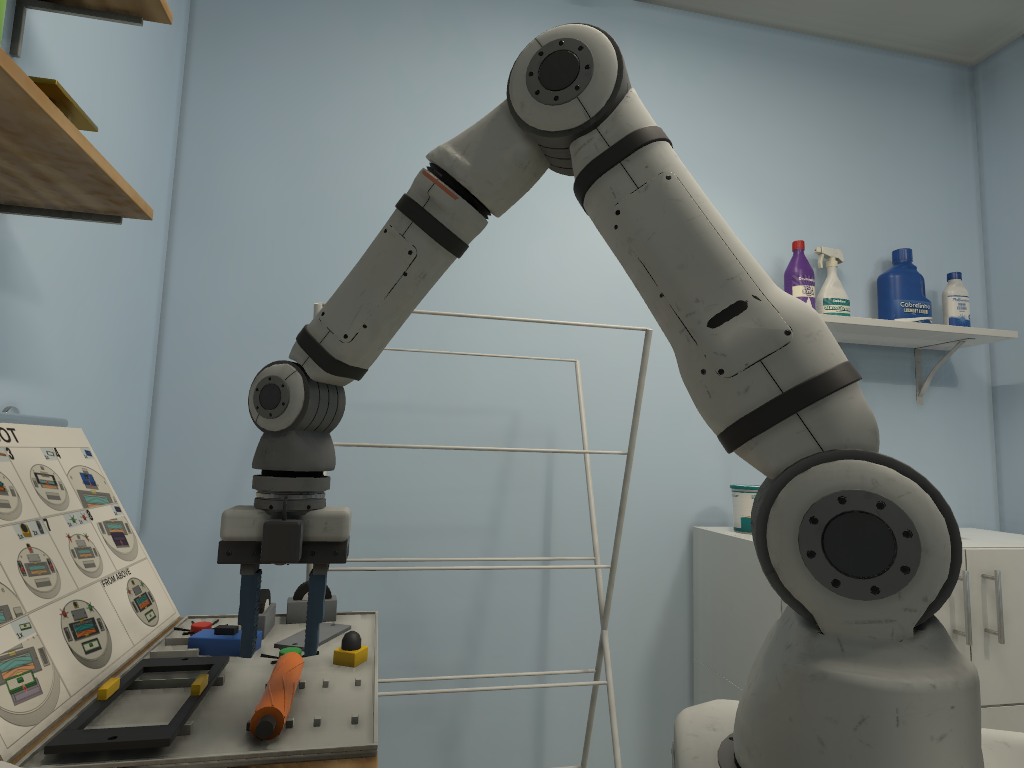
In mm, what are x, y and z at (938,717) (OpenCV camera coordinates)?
(240, 187, 343)

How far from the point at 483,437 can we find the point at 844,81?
1.752 metres

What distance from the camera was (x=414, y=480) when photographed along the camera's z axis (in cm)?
165.5

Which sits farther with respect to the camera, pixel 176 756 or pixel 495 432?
pixel 495 432

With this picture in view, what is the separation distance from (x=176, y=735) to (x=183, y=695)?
0.380 feet

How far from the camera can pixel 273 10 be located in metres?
1.707

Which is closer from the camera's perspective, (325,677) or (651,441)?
(325,677)

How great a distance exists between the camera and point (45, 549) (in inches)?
25.31

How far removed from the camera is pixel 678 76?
1.964 meters

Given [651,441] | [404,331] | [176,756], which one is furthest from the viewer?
[651,441]

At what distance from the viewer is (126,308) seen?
53.42 inches

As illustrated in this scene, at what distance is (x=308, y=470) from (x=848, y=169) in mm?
2164

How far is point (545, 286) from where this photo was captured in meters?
1.793

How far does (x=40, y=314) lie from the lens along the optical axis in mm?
1020

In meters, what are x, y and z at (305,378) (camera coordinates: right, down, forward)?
(-0.188, -0.005, 0.557)

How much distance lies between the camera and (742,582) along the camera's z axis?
1547mm

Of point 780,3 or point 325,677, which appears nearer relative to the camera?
point 325,677

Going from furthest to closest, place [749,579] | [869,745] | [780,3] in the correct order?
[780,3]
[749,579]
[869,745]

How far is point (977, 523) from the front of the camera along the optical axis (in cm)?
203.0

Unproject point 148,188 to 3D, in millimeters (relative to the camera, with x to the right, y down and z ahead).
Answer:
(-858, -461, 1443)

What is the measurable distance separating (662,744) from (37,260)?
1.859 m

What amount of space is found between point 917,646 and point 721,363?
0.668 feet

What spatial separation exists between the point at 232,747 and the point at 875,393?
6.827ft
